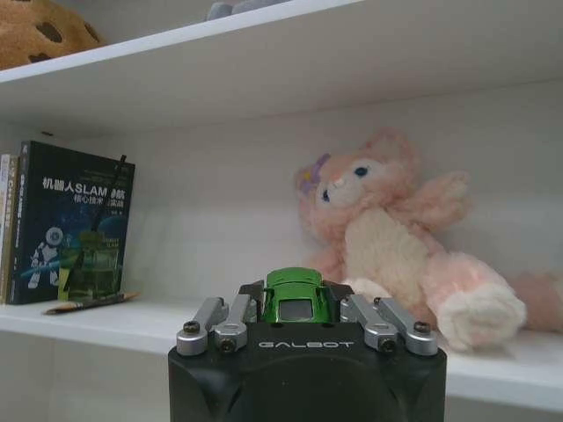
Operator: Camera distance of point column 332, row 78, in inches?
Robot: 18.3 in
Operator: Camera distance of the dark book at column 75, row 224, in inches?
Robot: 23.6 in
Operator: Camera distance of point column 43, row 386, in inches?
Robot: 28.1 in
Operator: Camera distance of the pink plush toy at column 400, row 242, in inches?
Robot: 15.9 in
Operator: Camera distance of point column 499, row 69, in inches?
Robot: 17.2 in
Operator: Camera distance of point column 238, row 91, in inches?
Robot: 20.0 in
